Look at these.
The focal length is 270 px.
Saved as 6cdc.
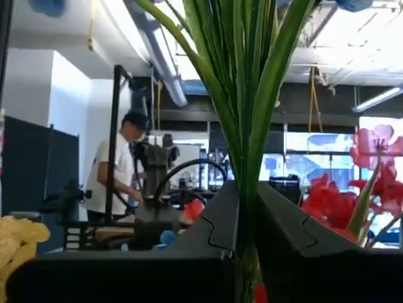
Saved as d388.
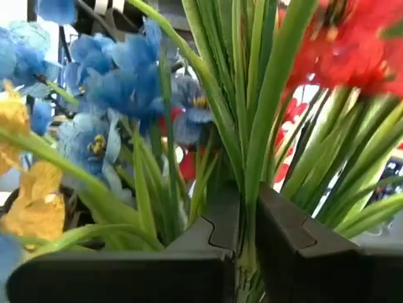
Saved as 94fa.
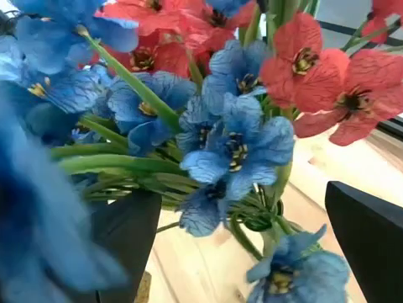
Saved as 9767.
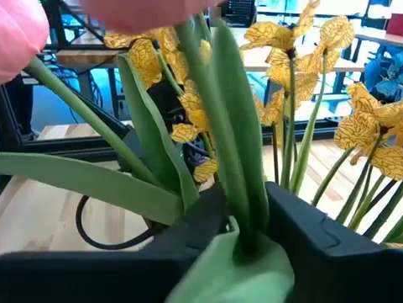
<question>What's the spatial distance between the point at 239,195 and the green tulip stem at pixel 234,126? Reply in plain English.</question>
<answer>Measured in 3D, the distance from the point at 239,195 to the green tulip stem at pixel 234,126 is 0.02 m.</answer>
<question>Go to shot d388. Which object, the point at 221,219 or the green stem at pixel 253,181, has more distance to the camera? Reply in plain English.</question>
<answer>Of the point at 221,219 and the green stem at pixel 253,181, the more remote from the camera is the green stem at pixel 253,181.</answer>
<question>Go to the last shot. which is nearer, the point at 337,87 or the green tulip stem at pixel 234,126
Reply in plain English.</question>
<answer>Of the point at 337,87 and the green tulip stem at pixel 234,126, the lower depth value goes to the green tulip stem at pixel 234,126.</answer>
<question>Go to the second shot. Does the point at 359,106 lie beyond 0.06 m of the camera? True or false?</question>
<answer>true</answer>
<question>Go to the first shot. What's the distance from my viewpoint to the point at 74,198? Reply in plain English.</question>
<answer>The point at 74,198 is at a depth of 1.85 m.</answer>
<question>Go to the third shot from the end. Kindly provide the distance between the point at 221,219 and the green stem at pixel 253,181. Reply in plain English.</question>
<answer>Measured in 3D, the distance from the point at 221,219 to the green stem at pixel 253,181 is 0.03 m.</answer>
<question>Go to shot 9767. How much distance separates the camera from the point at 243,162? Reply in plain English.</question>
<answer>The point at 243,162 sits 0.09 m from the camera.</answer>
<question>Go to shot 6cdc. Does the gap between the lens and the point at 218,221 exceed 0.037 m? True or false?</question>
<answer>true</answer>
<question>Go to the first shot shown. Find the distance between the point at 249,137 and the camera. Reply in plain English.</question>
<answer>In camera coordinates, the point at 249,137 has a depth of 0.10 m.</answer>
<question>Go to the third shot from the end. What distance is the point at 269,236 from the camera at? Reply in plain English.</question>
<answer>The distance between the lens and the point at 269,236 is 0.08 m.</answer>
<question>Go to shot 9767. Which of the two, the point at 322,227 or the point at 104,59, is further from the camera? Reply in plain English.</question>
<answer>Between the point at 322,227 and the point at 104,59, the more distant from the lens is the point at 104,59.</answer>
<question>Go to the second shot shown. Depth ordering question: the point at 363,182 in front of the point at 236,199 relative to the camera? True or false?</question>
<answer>false</answer>
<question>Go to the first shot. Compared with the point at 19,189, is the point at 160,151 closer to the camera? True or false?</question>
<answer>true</answer>
